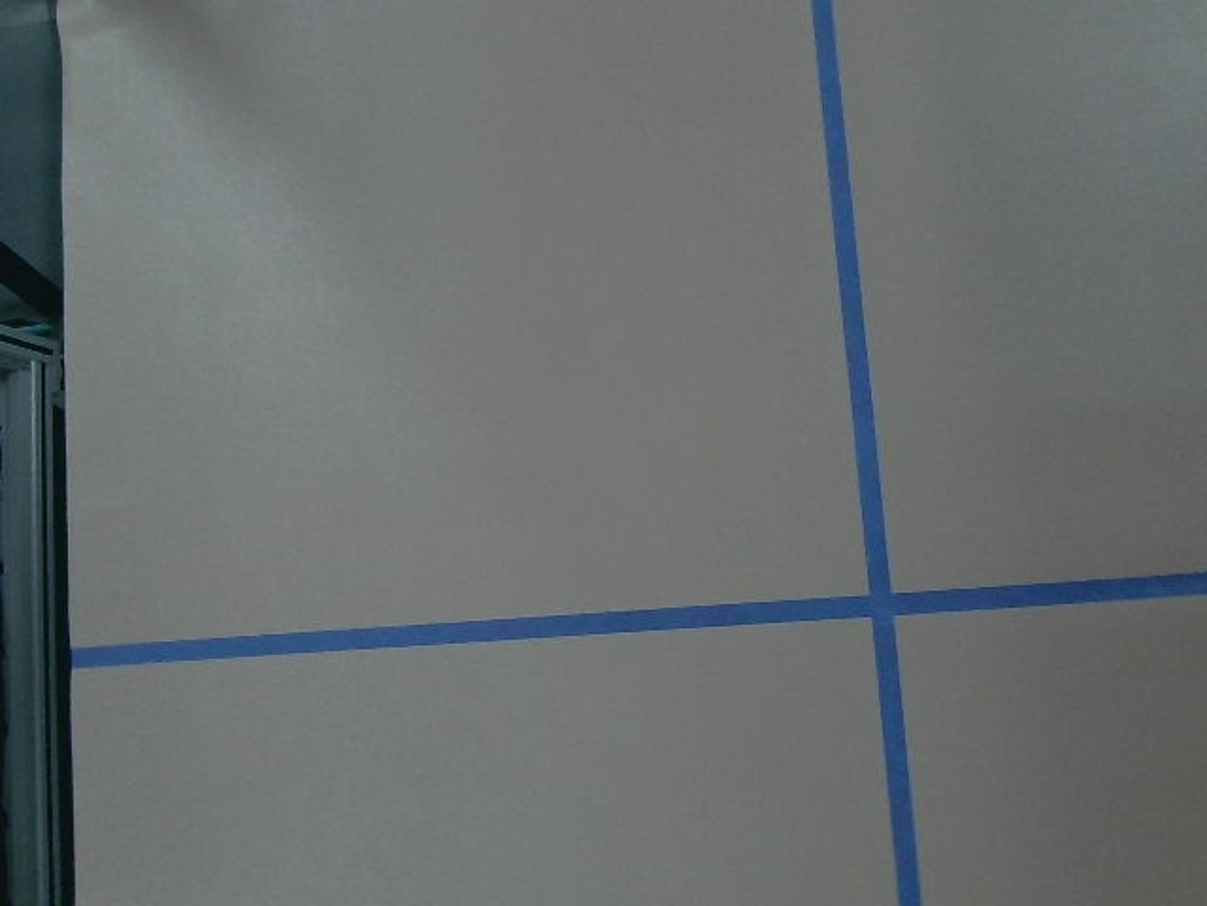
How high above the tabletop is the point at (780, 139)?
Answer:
Approximately 0.0 inches
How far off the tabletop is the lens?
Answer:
Approximately 16.5 inches
